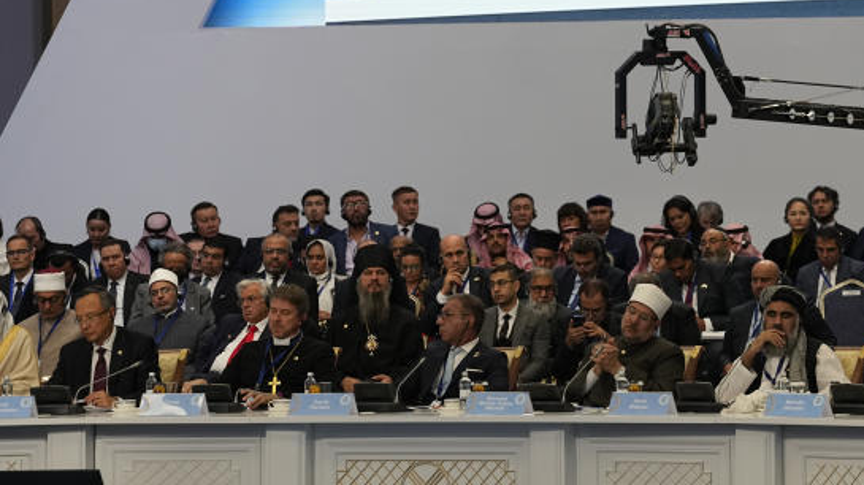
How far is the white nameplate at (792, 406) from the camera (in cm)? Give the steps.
Edges: (764, 404), (830, 405)
Actual size ≈ 21.4 cm
Size in the image = √((830 - 764)² + (405 - 404)²) = 66 px
Focal length ≈ 3990 px
Distance = focal length · actual size / size in the image = 3990 · 21.4 / 66 = 1293.7 cm
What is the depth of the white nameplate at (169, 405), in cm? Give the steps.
Edges: (139, 403), (206, 405)
Actual size ≈ 22.4 cm
Size in the image = √((206 - 139)² + (405 - 403)²) = 67 px
Distance = focal length · actual size / size in the image = 3990 · 22.4 / 67 = 1334.0 cm
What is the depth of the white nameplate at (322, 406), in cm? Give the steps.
Edges: (289, 404), (356, 404)
Actual size ≈ 22.4 cm
Size in the image = 356 - 289 = 67 px
Distance = focal length · actual size / size in the image = 3990 · 22.4 / 67 = 1334.0 cm
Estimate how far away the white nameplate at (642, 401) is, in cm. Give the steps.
Edges: (608, 406), (676, 407)
Actual size ≈ 22.3 cm
Size in the image = √((676 - 608)² + (407 - 406)²) = 68 px
Distance = focal length · actual size / size in the image = 3990 · 22.3 / 68 = 1308.5 cm
